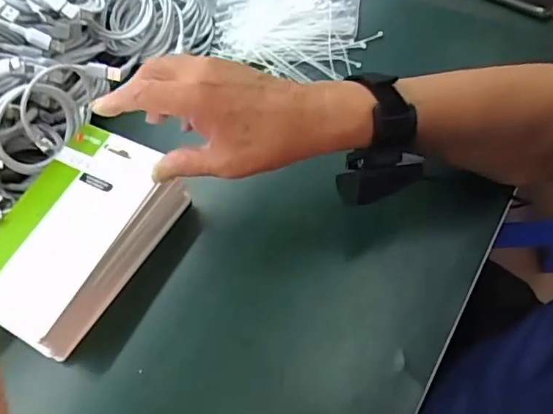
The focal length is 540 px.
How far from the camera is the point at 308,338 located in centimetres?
44.0

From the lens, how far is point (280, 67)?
576mm

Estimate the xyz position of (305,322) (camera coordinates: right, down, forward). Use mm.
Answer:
(24, 97, 447)

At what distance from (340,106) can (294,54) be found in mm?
210

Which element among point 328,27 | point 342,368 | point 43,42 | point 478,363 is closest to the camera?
point 478,363

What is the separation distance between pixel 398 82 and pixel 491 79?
8.1 cm

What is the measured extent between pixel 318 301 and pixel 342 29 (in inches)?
12.08

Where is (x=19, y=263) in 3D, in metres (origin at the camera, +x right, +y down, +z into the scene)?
(-0.211, 0.047, 0.450)

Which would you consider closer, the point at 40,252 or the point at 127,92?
the point at 127,92

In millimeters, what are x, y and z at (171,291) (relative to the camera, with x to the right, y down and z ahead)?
(-90, 72, 460)

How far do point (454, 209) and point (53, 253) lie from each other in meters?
0.351

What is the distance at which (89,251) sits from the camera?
452mm

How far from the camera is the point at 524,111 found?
0.414 m

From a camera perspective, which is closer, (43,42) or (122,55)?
(43,42)

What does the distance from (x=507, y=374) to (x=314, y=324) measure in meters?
0.167

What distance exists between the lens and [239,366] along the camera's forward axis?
43.3 cm

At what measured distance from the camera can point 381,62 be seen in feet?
1.924

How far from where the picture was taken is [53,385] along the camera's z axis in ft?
1.393

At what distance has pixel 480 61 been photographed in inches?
22.42

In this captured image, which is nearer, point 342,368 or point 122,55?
point 342,368

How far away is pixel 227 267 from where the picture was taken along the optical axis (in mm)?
471

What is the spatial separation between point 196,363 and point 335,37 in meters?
0.369

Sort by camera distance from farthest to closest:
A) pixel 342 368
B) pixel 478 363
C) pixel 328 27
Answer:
pixel 328 27 > pixel 342 368 > pixel 478 363
